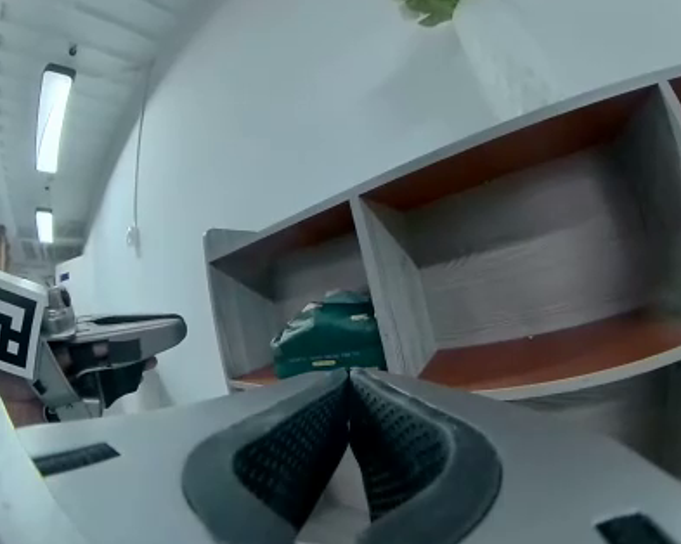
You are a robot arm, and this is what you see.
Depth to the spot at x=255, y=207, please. 56.1 cm.
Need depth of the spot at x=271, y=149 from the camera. 52.7 cm.
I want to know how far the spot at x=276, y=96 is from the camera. 51.7 cm.
